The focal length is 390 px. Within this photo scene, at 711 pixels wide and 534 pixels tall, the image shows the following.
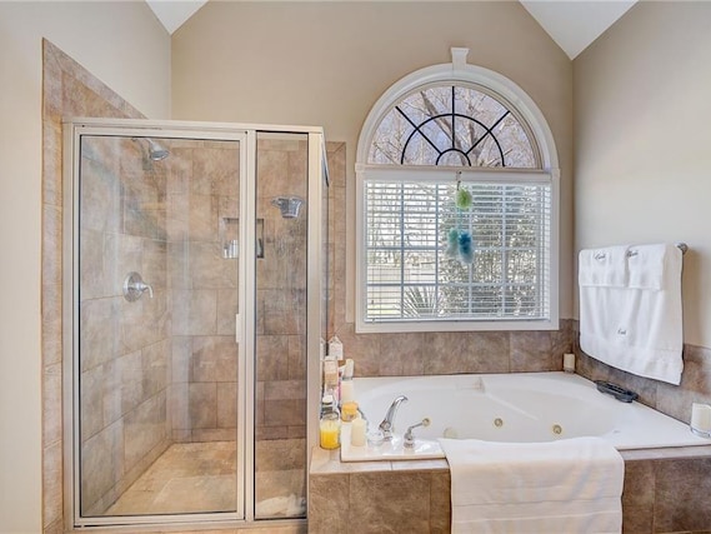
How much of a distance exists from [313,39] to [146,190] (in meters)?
1.47

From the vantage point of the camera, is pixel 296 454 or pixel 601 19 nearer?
pixel 296 454

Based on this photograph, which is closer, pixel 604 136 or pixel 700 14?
pixel 700 14

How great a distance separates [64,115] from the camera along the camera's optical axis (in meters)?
1.63

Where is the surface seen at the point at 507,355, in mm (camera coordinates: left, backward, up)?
(-1055, -2639, -612)

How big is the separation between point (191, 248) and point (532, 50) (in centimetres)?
256

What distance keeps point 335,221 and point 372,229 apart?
259 millimetres

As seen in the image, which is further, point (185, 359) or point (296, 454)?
point (185, 359)

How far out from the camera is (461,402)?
2.44 meters

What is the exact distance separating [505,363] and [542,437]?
507mm

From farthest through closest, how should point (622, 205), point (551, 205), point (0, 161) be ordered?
1. point (551, 205)
2. point (622, 205)
3. point (0, 161)

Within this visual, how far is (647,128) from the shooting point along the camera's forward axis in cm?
202

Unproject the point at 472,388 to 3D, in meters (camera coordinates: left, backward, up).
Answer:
(-0.77, -2.50, -0.79)

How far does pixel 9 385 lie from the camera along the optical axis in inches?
54.0

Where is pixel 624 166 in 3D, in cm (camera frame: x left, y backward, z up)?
(-156, -219, 58)

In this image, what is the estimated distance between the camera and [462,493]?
4.74 ft

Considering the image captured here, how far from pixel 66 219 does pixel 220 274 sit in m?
0.64

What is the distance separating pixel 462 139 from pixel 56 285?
2432mm

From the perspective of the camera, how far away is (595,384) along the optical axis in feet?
7.78

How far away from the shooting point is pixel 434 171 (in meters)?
2.63

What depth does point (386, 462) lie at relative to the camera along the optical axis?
153cm

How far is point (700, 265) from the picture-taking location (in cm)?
172

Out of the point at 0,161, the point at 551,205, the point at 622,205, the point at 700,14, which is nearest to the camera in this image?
the point at 0,161
